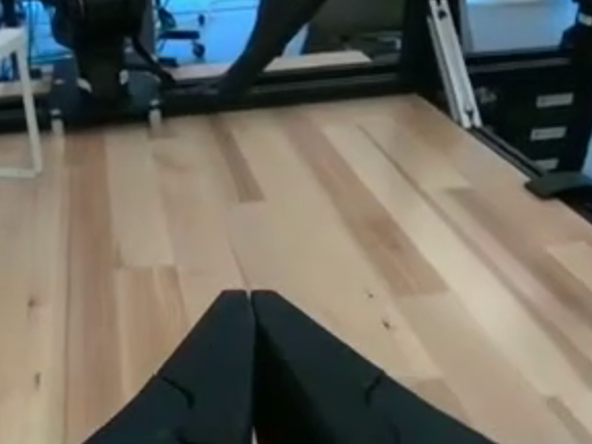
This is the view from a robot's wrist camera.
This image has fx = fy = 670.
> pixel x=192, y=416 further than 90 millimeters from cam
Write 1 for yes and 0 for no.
0
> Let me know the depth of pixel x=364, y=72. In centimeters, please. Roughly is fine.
~80 centimeters
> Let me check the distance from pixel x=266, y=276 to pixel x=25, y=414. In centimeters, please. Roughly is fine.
~19 centimeters
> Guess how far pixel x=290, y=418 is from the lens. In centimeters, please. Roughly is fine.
~8 centimeters
